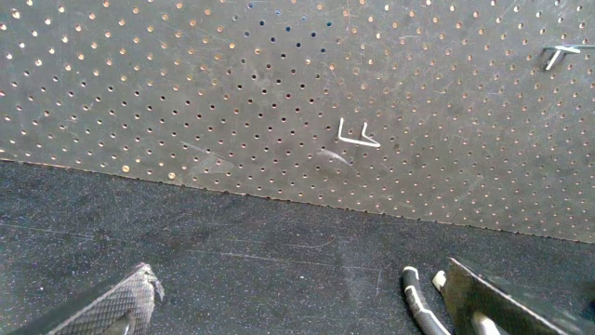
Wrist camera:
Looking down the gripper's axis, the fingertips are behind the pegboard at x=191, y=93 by 9.5 inches.
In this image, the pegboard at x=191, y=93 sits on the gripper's left.
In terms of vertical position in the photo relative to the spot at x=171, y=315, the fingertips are further up.
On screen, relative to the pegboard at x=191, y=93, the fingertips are lower.
